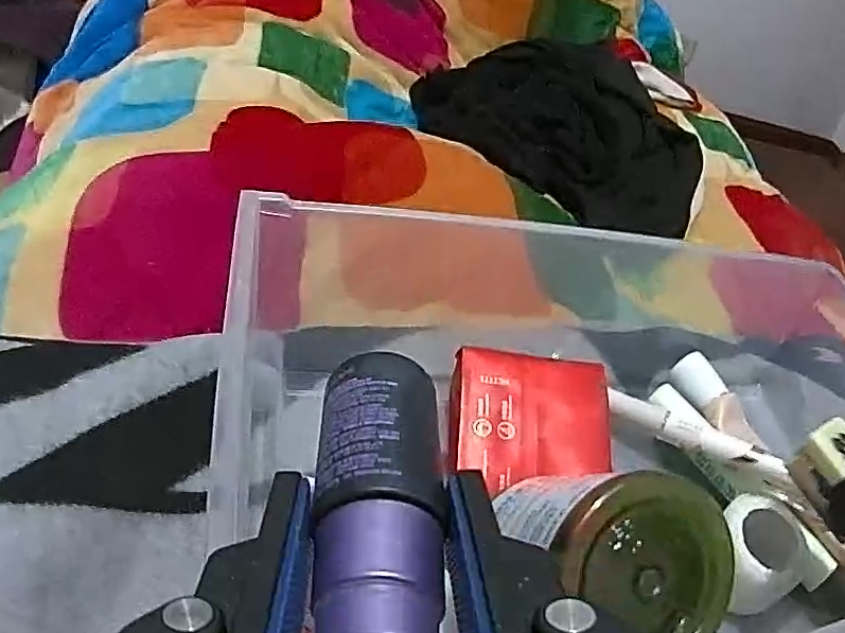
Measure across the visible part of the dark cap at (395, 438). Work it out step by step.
Real size ≈ 2.2 cm
Endpoints: (320, 436), (439, 440)
Apparent size = √((439 − 320)² + (440 − 436)²) = 119 px
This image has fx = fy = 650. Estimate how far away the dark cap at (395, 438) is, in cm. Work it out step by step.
Depth = focal length × real size ÷ apparent size = 650 × 2.2 ÷ 119 = 12.0 cm
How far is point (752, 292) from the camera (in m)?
0.249
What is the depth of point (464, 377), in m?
0.221
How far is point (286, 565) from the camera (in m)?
0.092
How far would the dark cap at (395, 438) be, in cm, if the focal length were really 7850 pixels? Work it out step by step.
Depth = focal length × real size ÷ apparent size = 7850 × 2.2 ÷ 119 = 145.1 cm
